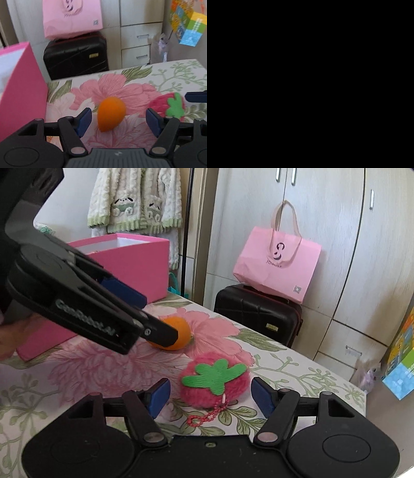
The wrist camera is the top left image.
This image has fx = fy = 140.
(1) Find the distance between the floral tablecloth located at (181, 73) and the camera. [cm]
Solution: Approximately 27.4 centimetres.
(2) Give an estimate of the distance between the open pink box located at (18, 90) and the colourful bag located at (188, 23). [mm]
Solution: I'd say 663 millimetres.
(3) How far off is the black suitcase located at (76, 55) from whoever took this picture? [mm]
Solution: I'd estimate 690 millimetres.
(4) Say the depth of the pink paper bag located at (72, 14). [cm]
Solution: The depth is 63.6 centimetres.
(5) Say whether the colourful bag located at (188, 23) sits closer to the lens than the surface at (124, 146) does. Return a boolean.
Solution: false
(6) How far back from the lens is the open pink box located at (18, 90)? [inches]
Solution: I'd estimate 5.8 inches.
